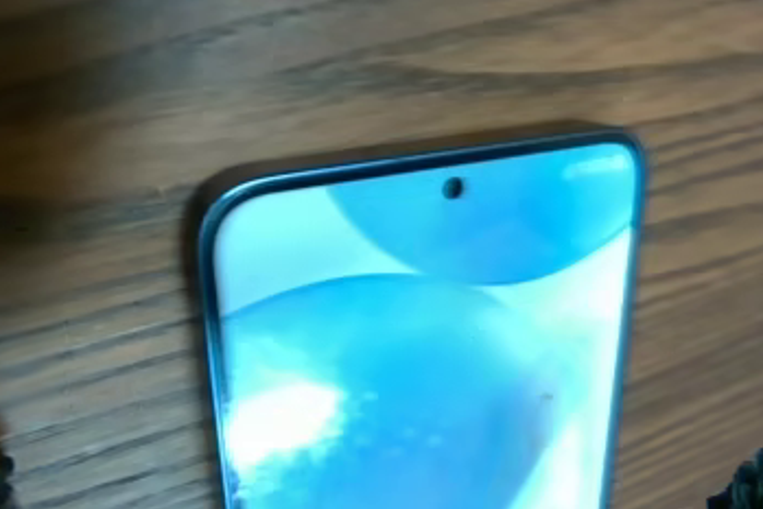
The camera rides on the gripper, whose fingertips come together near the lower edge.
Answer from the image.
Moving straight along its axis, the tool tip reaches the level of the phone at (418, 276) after 0.029 m.
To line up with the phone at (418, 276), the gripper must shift right.
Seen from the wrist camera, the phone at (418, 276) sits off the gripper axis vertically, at 0.018 m up.
